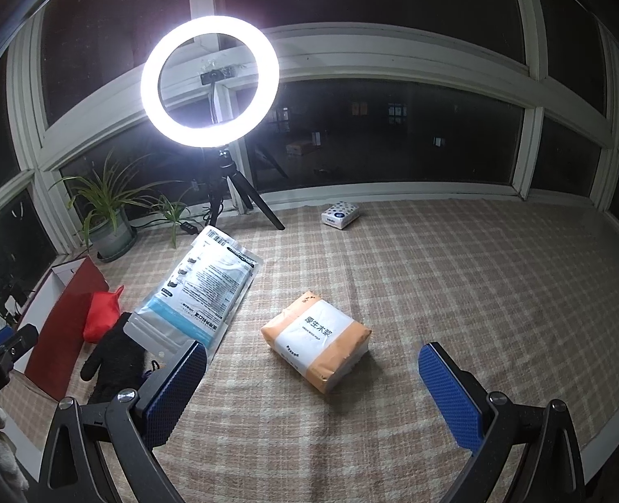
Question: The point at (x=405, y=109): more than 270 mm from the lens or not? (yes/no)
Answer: Yes

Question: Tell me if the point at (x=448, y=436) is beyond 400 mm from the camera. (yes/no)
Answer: No

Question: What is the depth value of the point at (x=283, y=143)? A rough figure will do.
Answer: It's about 587 mm away.

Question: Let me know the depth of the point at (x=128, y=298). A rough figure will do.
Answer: About 423 mm from the camera.

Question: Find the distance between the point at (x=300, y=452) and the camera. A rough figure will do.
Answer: It's roughly 207 mm from the lens.

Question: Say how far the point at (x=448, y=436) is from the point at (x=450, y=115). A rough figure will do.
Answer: Approximately 701 mm.

